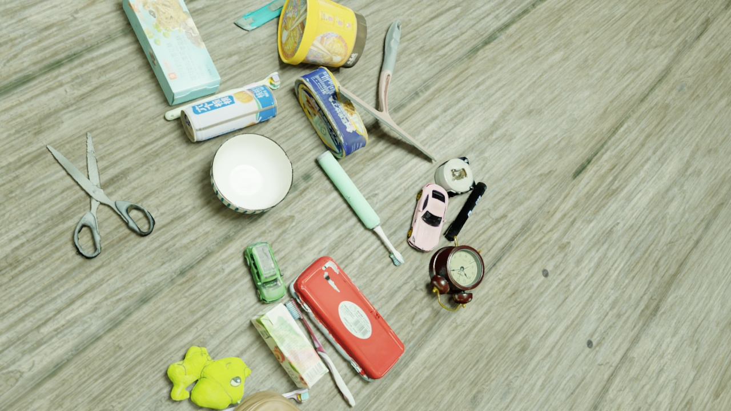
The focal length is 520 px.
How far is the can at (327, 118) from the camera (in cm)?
84.5
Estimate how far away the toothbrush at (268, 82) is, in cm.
80.6
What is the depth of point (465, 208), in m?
0.937
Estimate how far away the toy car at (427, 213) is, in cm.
90.2
